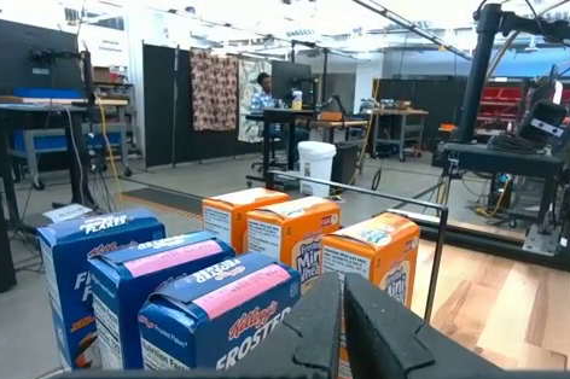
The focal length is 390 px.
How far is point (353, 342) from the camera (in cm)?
9.0
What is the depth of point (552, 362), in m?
0.412
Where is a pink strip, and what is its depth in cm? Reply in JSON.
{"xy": [228, 296], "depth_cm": 18.0}
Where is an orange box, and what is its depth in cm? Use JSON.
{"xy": [226, 207], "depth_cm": 33.6}
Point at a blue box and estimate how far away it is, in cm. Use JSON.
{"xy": [210, 315], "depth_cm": 17.0}
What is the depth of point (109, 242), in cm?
25.7
